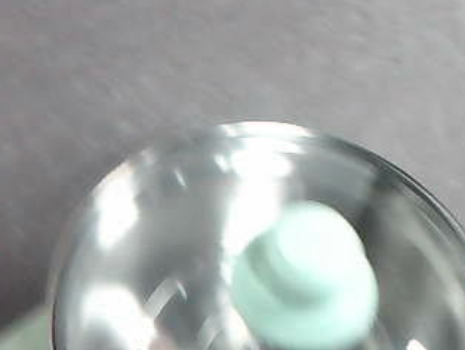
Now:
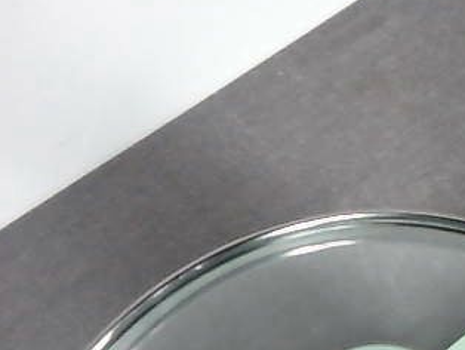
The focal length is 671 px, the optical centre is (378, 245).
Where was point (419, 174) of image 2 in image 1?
[4, 133]
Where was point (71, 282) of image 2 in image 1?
out of view
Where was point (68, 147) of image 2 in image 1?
out of view
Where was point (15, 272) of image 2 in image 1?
out of view
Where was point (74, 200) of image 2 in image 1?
out of view
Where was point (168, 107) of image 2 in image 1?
out of view
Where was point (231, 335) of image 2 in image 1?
out of view
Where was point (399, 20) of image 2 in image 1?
out of view
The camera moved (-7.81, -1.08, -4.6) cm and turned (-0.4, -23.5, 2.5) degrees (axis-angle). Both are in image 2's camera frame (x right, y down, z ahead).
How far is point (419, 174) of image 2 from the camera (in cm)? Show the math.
Same point in image 1: (4, 133)
Lens distortion: small
Without the rotation = (4, 133) rotated by (0.4, 23.5, -2.5) degrees = (308, 151)
Parallax in x = 308 − 419 = -111 px
Pixels from centre = 308 − 378 = -70 px
Depth = (focal length × move right − pixels from centre × move ahead) / parallax = (671 × (-7.81) − (-70) × (-4.6)) / (-111) = (-5240.51 − 322) / (-111) = -5562.51 / (-111) = 50.1 cm
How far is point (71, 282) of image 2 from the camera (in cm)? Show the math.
Same point in image 1: out of view, so can't triangulate
Estimated depth ≈ 49.2 cm
